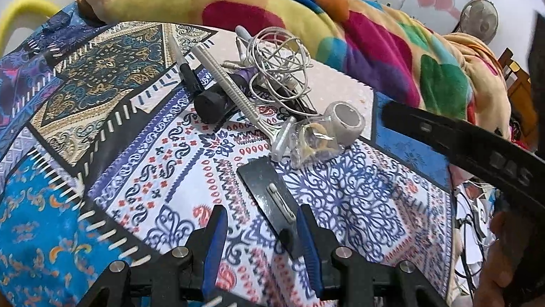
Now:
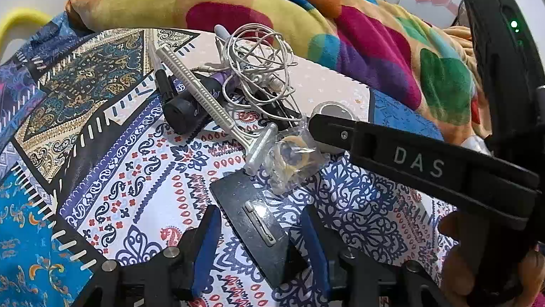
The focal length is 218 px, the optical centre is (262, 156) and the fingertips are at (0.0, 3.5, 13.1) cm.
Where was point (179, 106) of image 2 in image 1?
[211, 98]
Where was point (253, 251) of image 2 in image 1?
[276, 227]
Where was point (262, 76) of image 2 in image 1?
[283, 75]
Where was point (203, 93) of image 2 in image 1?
[233, 88]
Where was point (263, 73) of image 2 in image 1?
[284, 73]
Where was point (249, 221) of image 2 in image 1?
[272, 201]
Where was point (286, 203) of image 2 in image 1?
[303, 186]
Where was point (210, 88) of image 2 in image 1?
[237, 84]
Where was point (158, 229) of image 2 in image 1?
[191, 207]
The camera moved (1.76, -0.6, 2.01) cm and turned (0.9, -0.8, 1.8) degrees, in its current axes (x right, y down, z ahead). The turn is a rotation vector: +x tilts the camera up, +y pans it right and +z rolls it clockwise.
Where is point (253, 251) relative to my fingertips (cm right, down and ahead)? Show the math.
Same point in image 1: (276, 227)
Lens distortion: too large to triangulate
Depth by eye ~ 11.7 cm
Right of the camera ~ -0.6 cm
Down from the camera ~ 5.4 cm
Offset = (right, down, depth) - fingertips = (-0.6, 5.4, 11.7) - (0.0, 3.5, 13.1) = (-0.6, 1.9, -1.4) cm
Between the fingers? maybe
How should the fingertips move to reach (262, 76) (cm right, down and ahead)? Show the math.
Same point in image 1: (283, 75)
Lens distortion: small
Without the rotation = (283, 75) rotated by (-0.9, 0.8, -1.8) degrees = (283, 78)
Disparity in x = 283 - 262 = 21 px
Pixels from centre = 283 - 262 = 21 px
Depth = (focal length * move right - pixels from centre * move ahead) / disparity = (218 * 1.76 - 21 * 2.01) / 21 = (383.68 - 42.21) / 21 = 341.47 / 21 = 16.3 cm
Right of the camera ~ 0.0 cm
Down from the camera ~ -6.3 cm
Offset = (right, down, depth) - fingertips = (0.0, -6.3, 16.3) - (0.0, 3.5, 13.1) = (0.0, -9.8, 3.2) cm
Between the fingers? no
